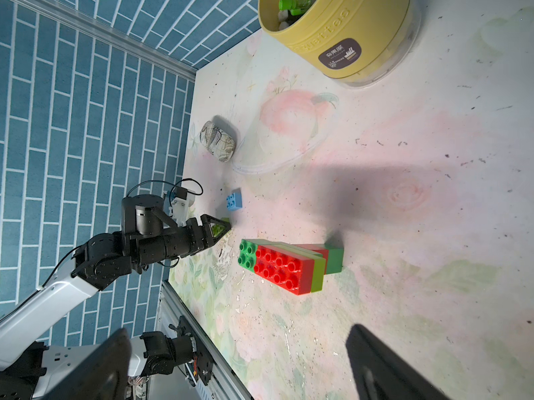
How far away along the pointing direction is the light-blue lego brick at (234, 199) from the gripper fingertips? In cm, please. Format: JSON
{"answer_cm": 40.2}

